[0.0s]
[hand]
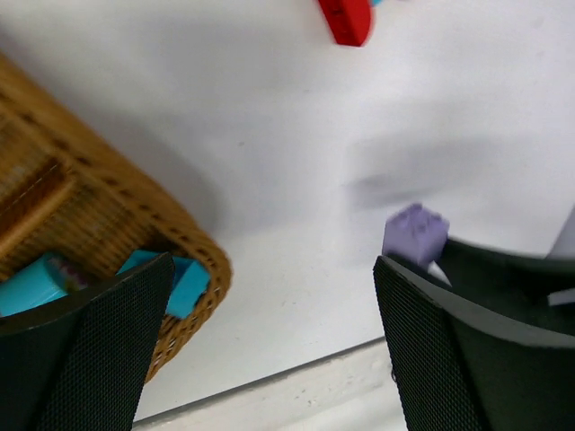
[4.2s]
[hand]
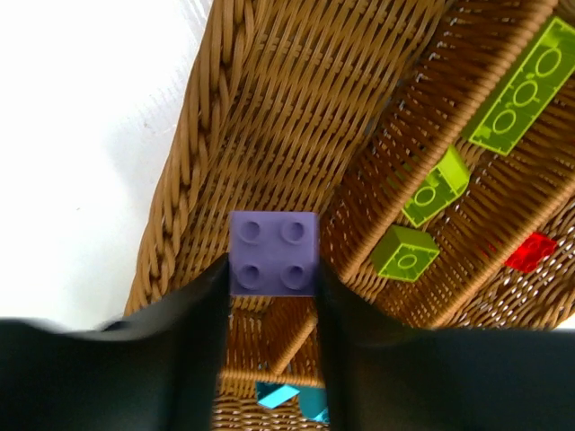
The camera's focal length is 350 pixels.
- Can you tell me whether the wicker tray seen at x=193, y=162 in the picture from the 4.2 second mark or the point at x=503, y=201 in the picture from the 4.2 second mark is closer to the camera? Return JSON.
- {"answer": "wicker tray seen at x=193, y=162 in the picture from the 4.2 second mark"}
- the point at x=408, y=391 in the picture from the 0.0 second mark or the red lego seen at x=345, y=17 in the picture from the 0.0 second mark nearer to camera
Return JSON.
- {"answer": "point at x=408, y=391 in the picture from the 0.0 second mark"}
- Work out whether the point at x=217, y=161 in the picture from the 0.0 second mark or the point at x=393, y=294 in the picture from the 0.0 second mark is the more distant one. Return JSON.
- {"answer": "point at x=217, y=161 in the picture from the 0.0 second mark"}
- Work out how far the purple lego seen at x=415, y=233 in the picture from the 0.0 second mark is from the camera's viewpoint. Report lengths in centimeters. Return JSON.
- {"answer_cm": 24.2}
